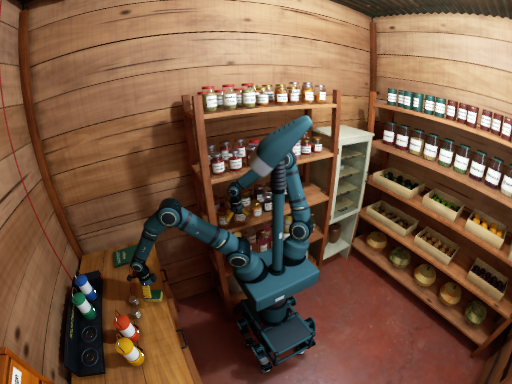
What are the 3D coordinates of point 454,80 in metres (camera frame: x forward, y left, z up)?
(1.281, -1.666, 0.936)

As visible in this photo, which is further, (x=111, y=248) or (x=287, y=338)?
(x=111, y=248)

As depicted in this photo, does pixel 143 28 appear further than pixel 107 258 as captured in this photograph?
No

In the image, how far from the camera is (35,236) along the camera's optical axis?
2.785 ft

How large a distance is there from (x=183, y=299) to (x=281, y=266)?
4.664 feet

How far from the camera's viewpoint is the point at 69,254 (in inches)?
48.74

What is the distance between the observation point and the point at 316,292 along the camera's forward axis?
207.9 centimetres

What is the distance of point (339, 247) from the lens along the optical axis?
2.331 meters

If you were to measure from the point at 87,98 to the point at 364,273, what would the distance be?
2882mm

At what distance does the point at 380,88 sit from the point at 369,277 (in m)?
2.004

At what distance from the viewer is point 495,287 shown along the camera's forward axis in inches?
40.97

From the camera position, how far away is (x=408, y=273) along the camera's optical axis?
1.885 m

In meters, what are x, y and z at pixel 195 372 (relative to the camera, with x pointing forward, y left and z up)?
(1.206, 0.410, -1.224)

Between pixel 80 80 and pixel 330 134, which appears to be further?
pixel 330 134

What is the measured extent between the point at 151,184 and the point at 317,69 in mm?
1608

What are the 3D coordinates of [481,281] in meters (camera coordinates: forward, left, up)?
(1.088, -1.740, -0.690)

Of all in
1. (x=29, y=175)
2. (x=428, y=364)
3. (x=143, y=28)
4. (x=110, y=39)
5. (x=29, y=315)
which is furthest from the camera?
(x=428, y=364)

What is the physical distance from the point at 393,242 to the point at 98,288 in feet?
9.324

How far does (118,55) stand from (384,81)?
7.712 ft

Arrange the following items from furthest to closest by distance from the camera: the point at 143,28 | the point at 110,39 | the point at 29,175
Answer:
the point at 143,28, the point at 110,39, the point at 29,175

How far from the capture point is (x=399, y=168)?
2.096 metres

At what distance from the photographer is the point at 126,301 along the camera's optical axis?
104.6 cm

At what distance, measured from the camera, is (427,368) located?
44.36 inches
